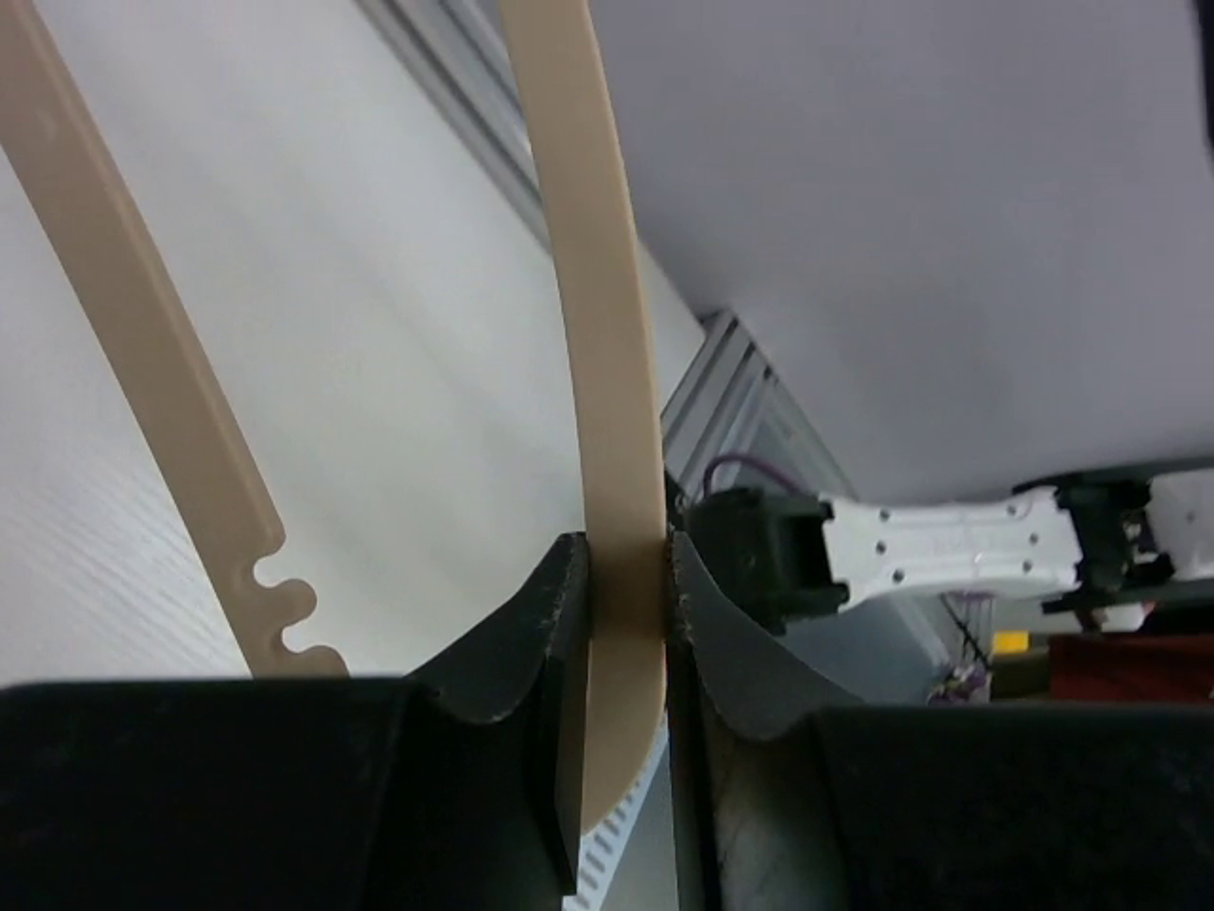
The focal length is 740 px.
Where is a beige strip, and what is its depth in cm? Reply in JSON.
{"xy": [61, 160], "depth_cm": 12.6}
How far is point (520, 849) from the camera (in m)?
0.07
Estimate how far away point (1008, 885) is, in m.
0.03
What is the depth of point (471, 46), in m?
0.48
